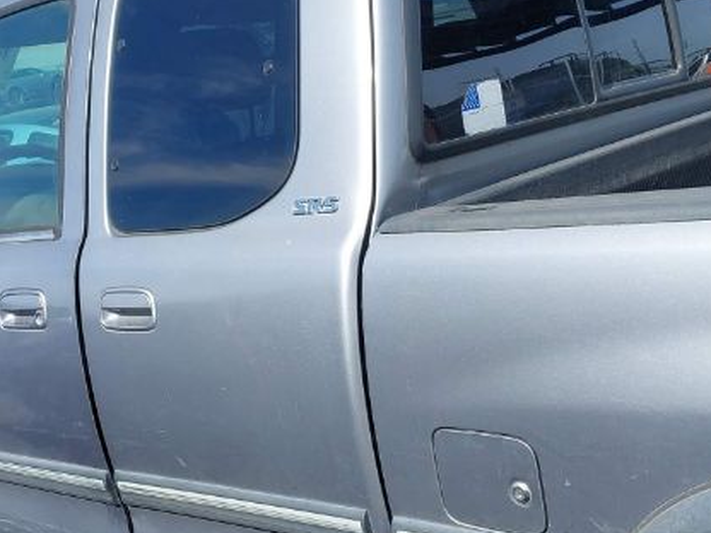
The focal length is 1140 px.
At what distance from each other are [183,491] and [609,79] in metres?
1.44

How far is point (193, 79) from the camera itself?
8.23 ft

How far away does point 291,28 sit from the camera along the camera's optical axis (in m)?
2.31

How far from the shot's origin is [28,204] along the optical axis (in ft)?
9.37

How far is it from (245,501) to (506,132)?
966 mm

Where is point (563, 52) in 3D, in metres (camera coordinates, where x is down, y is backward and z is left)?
(-0.49, -2.71, -0.48)

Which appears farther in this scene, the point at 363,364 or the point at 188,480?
the point at 188,480

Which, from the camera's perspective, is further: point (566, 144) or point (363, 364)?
point (566, 144)

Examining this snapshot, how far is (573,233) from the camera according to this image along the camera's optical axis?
1815 mm

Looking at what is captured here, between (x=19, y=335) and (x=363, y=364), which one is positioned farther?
(x=19, y=335)

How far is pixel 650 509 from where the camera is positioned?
5.76ft

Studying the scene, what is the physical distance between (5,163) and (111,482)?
0.91 metres

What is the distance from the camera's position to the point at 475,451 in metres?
1.94

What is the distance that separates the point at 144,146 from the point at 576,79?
1.02 meters

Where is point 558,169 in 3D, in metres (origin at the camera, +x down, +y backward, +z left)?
(-0.20, -2.45, -0.43)

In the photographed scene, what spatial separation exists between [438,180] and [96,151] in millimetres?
843

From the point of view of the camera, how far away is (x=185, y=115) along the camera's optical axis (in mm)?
2502

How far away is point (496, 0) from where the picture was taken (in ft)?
8.27

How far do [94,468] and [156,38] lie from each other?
1.00 m

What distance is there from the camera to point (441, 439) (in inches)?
77.5

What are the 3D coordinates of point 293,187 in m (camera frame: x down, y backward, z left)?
(-0.15, -2.23, 0.12)
